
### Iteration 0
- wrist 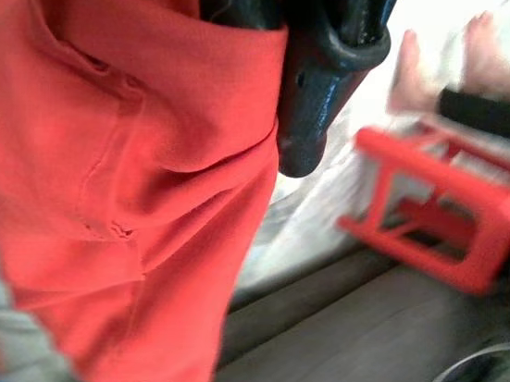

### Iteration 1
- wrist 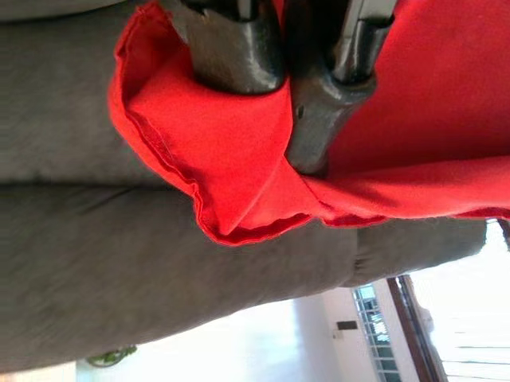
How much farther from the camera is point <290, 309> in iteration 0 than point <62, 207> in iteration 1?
56.1 cm
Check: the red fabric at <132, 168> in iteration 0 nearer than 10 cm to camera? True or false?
true
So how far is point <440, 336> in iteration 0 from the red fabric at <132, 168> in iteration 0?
101.0 cm
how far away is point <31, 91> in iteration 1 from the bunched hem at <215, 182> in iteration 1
39.3 cm
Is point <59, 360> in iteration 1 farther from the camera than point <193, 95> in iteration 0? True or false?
true
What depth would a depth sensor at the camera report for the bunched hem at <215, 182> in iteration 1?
7.4 cm
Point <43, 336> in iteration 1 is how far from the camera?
34.5 cm
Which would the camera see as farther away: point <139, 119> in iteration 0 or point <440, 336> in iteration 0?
point <440, 336> in iteration 0
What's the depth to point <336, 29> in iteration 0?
5.7 cm
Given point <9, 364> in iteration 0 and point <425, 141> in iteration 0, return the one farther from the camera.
point <425, 141> in iteration 0
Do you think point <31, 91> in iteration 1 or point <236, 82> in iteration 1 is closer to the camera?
point <236, 82> in iteration 1
